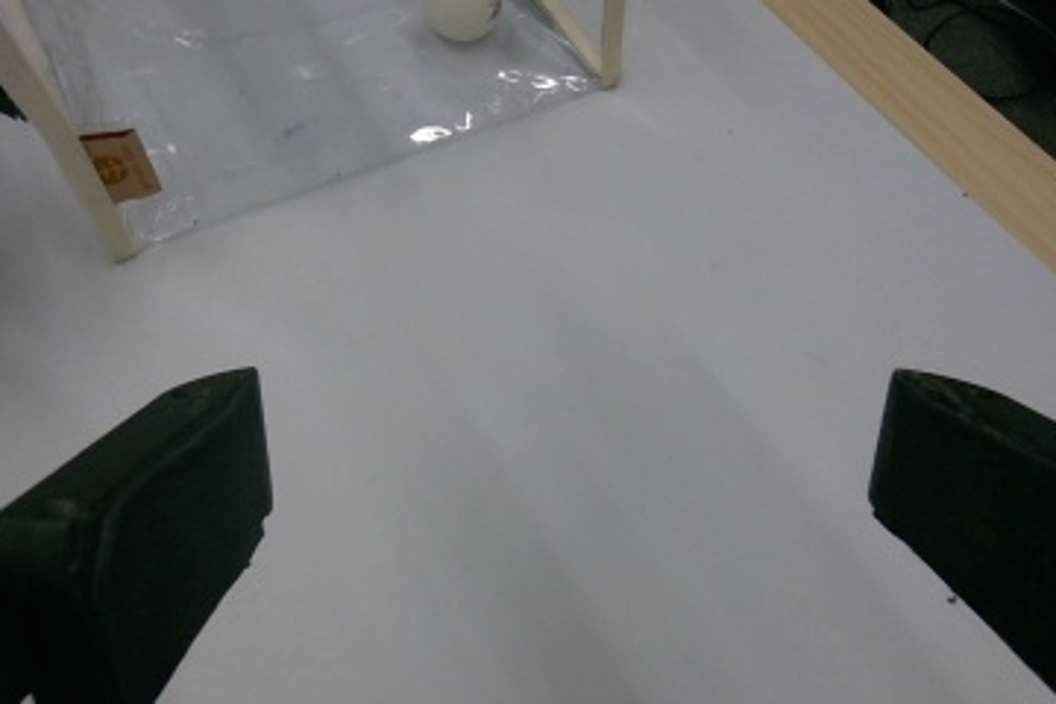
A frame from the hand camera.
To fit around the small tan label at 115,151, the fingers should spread 2 centimeters.
